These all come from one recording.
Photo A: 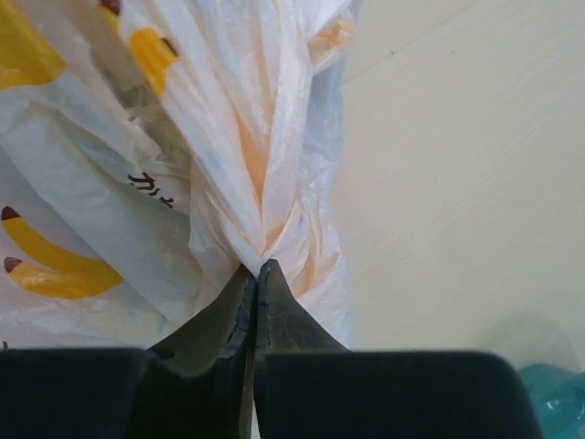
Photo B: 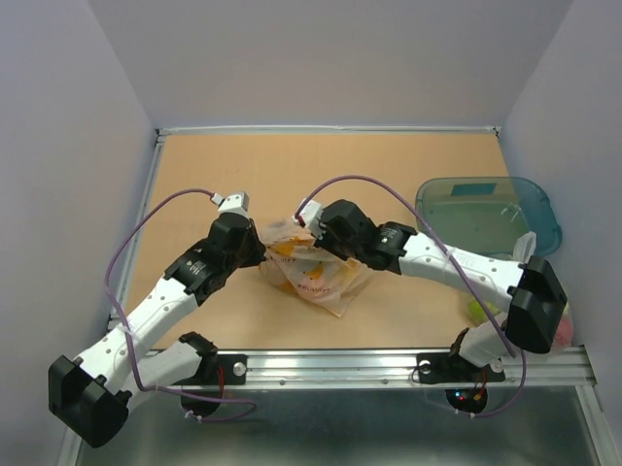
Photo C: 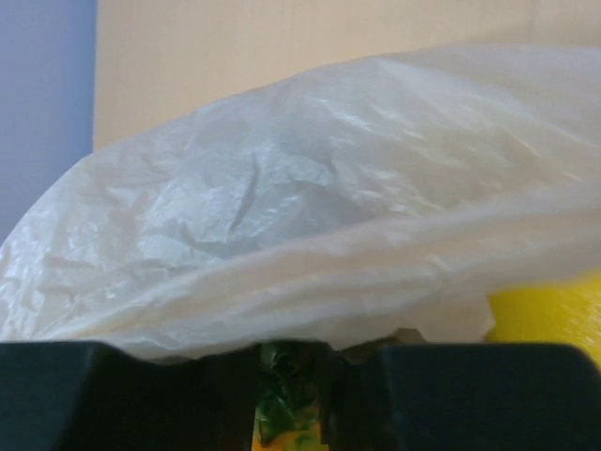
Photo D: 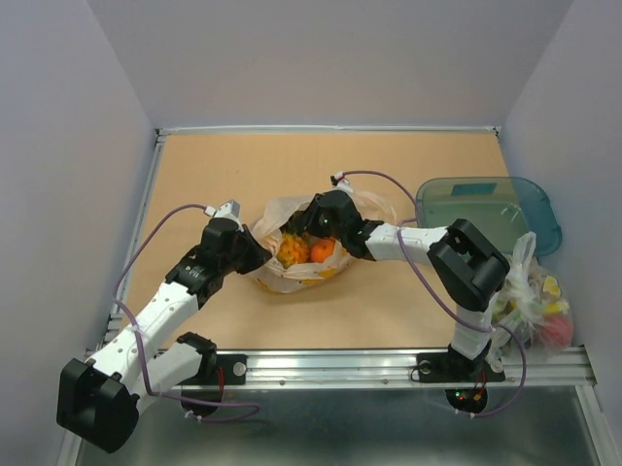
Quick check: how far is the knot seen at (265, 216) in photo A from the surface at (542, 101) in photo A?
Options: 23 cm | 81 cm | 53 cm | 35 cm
35 cm
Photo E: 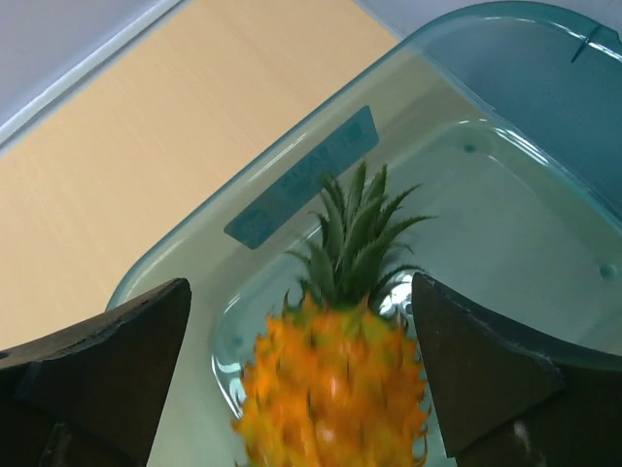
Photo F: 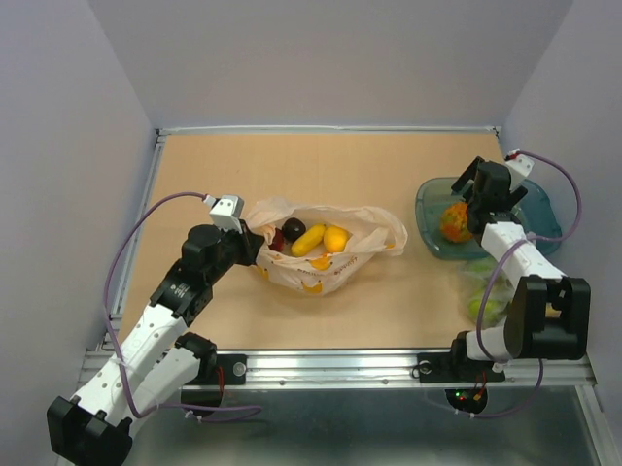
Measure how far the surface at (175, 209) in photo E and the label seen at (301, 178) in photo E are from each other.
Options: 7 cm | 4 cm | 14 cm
14 cm
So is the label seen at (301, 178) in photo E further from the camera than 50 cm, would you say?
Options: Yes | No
No
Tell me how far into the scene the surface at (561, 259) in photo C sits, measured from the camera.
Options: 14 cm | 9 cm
14 cm
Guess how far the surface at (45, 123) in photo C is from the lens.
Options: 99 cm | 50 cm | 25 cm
50 cm
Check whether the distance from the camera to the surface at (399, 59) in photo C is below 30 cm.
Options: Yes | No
Yes
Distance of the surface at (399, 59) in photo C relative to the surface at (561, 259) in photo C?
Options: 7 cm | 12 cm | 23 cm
12 cm
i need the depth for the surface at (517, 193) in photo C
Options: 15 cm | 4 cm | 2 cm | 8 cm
15 cm
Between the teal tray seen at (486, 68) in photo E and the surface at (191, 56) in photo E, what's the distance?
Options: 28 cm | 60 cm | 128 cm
28 cm
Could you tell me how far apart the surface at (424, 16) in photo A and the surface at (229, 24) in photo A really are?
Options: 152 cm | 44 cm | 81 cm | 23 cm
23 cm
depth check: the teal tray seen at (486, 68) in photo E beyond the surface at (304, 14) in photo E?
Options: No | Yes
No
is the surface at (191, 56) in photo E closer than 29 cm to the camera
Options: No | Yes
No
